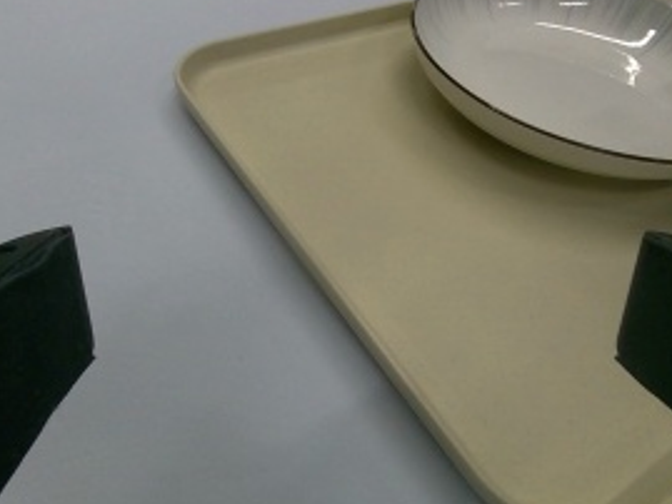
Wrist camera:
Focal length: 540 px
So how far away from us is the plate @ <598, 66> in this picture?
Answer: 315 mm
From the camera's point of view, is the spot at pixel <151, 91> more than 600 mm away?
Answer: no
Depth check: which is nearer the camera, the spot at pixel <156, 330> or the spot at pixel <368, 168>?
Answer: the spot at pixel <156, 330>
what is distance of the spot at pixel <181, 178> to the camera
Answer: 229 mm
Give me the range from the camera to the spot at pixel <33, 205>.
Answer: 207 mm
